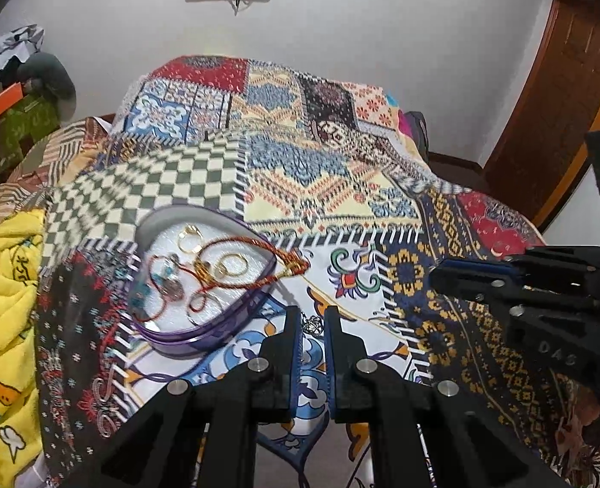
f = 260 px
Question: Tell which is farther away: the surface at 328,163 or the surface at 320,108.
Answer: It would be the surface at 320,108.

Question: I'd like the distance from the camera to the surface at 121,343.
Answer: Maybe 5.2 inches.

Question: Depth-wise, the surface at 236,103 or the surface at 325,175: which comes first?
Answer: The surface at 325,175.

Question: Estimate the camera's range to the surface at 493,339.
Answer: I'd say 7.2 inches.

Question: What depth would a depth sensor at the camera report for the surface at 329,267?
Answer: I'd say 8.2 inches.

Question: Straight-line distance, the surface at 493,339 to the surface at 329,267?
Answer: approx 6.7 inches

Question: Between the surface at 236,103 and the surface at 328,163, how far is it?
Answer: Somewhere around 14.7 inches.

